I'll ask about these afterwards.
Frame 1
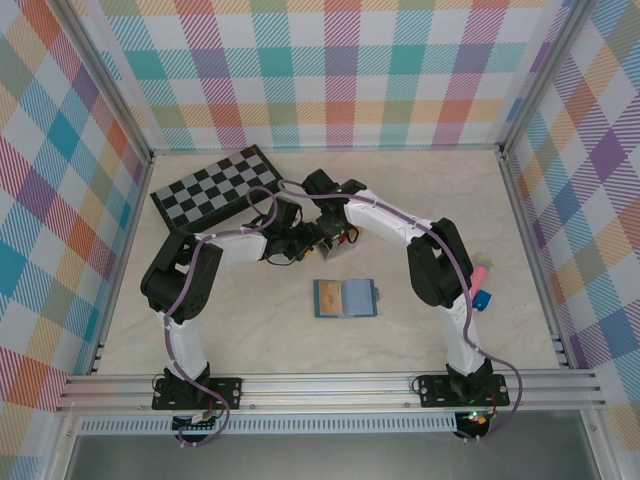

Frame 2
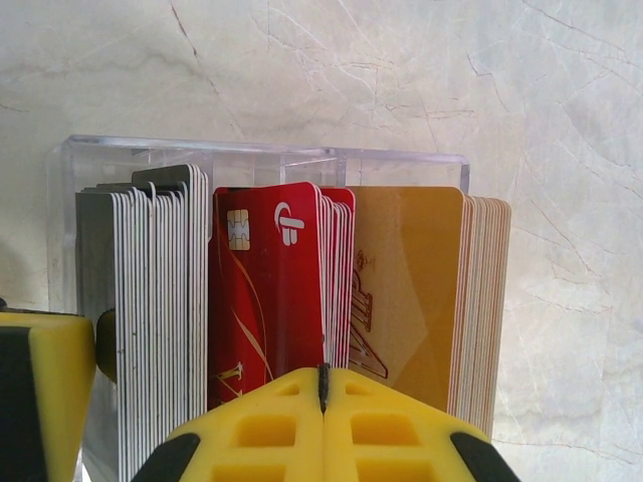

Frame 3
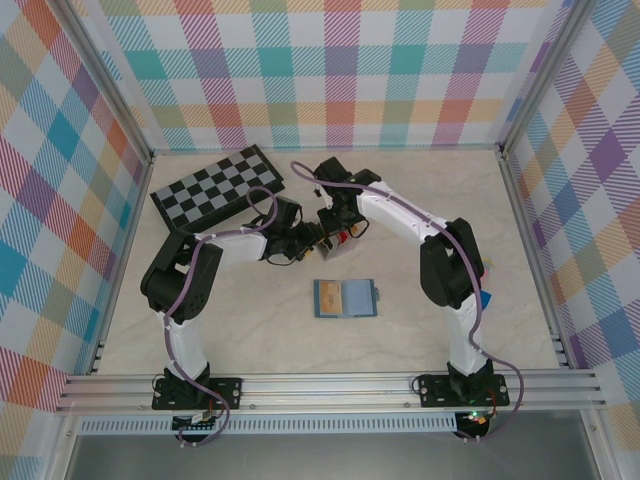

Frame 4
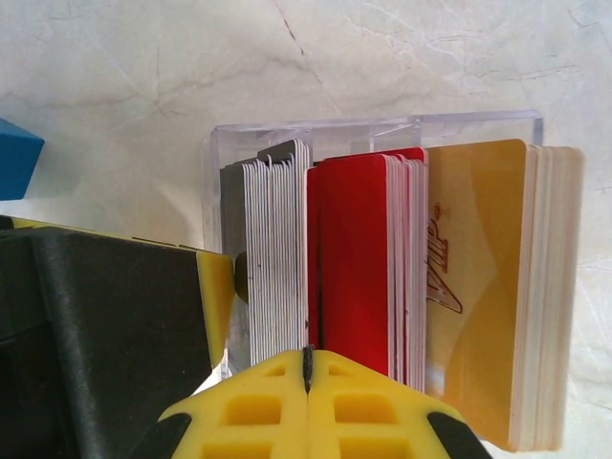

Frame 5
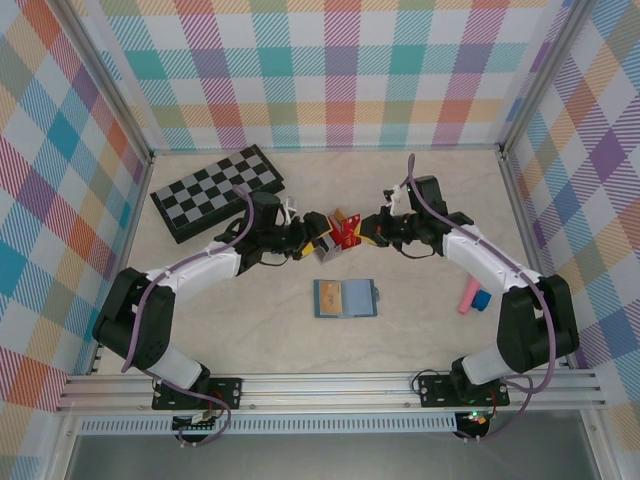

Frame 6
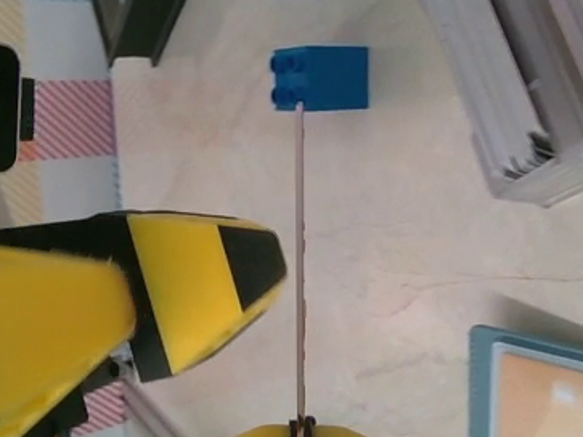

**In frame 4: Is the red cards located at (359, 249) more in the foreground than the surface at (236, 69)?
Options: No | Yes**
Yes

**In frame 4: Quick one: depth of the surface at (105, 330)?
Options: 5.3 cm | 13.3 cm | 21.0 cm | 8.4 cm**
8.4 cm

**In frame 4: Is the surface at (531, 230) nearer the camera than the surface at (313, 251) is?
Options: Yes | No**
Yes

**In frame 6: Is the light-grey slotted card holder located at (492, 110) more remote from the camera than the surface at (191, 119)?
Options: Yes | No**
No

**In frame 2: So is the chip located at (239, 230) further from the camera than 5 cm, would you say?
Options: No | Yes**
Yes

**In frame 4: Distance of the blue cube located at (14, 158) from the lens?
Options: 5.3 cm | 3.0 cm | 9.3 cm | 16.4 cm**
16.4 cm

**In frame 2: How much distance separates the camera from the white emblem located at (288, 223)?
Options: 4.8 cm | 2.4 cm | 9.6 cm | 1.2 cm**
9.6 cm

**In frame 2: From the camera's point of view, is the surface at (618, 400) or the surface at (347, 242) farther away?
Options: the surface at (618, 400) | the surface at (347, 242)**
the surface at (618, 400)

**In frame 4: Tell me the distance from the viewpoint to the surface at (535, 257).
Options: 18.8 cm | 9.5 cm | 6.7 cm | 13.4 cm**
9.5 cm

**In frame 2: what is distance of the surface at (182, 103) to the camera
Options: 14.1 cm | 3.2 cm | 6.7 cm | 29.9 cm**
14.1 cm

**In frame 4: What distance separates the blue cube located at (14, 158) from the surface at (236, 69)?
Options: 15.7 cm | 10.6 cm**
10.6 cm

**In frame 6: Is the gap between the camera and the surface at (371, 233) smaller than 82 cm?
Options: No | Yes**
Yes

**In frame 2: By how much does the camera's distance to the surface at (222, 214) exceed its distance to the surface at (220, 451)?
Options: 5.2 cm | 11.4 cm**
5.2 cm

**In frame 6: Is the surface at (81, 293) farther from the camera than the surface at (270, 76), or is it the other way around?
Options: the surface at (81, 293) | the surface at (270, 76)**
the surface at (270, 76)

